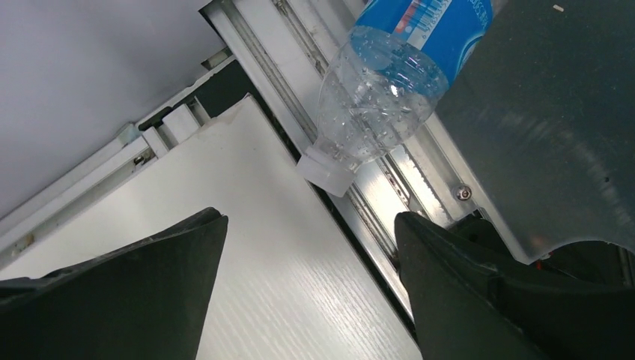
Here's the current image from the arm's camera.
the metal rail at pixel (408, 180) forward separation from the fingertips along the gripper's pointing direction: 5.7cm
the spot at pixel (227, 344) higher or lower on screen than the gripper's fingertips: Lower
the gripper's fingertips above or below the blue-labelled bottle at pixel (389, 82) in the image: Below
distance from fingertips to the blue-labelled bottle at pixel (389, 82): 7.4cm
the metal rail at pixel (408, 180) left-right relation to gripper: Right
